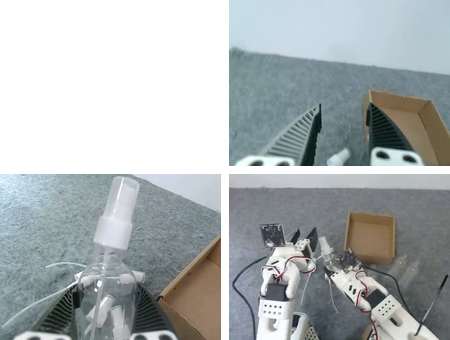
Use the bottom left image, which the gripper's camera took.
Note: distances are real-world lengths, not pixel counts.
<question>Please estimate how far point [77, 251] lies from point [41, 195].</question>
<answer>approx 21.7 centimetres</answer>
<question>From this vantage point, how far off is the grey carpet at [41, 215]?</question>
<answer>I'd say 34.3 centimetres.</answer>
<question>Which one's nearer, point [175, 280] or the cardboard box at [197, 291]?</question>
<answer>Point [175, 280] is closer.</answer>
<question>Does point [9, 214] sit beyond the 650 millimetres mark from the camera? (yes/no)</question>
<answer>no</answer>
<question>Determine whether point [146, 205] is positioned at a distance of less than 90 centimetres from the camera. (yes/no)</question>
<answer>yes</answer>
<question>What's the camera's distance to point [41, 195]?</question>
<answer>The depth is 39.5 centimetres.</answer>
